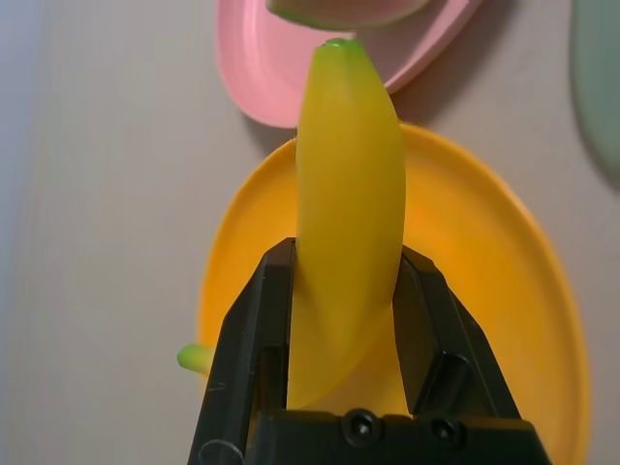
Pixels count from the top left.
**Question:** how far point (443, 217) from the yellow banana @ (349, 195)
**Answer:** 6.0 centimetres

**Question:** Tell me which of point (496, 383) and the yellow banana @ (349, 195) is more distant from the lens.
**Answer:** the yellow banana @ (349, 195)

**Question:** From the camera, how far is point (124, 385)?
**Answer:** 34.8 centimetres

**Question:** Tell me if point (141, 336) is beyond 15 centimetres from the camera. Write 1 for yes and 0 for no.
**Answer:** 1

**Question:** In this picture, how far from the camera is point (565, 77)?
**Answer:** 12.5 centimetres

